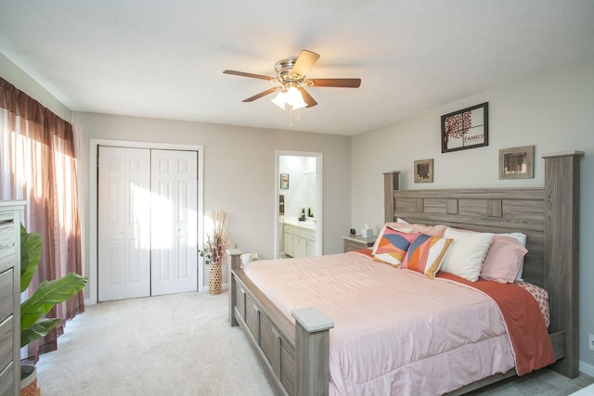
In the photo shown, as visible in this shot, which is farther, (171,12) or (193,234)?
(193,234)

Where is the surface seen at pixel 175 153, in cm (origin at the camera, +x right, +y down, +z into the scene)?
(-171, -63, 411)

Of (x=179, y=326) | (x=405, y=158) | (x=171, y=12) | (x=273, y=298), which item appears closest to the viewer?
(x=171, y=12)

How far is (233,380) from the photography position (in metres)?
2.20

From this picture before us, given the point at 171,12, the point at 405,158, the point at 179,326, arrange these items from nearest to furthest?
the point at 171,12 < the point at 179,326 < the point at 405,158

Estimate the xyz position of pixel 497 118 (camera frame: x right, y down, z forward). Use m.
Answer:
(1.97, -0.79, 2.86)

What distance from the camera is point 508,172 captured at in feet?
9.08

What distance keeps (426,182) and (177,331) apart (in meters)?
3.33

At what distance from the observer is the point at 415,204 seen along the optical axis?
12.1 ft

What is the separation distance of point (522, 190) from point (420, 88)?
51.4 inches

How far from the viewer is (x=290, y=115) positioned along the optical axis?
3.83 meters

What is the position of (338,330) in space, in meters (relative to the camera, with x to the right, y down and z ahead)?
(0.22, 0.72, 1.58)

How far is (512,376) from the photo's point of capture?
220 centimetres

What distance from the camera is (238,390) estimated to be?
6.86ft

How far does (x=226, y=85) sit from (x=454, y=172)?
2644mm

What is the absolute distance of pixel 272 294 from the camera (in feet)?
7.42

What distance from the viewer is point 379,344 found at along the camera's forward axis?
1577 millimetres

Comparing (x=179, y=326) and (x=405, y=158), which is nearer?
(x=179, y=326)

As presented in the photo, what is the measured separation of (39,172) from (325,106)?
284 cm

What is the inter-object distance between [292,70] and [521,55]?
174cm

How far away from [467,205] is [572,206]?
904 millimetres

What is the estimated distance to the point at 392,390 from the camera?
5.16 ft

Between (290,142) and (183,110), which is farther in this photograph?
(290,142)
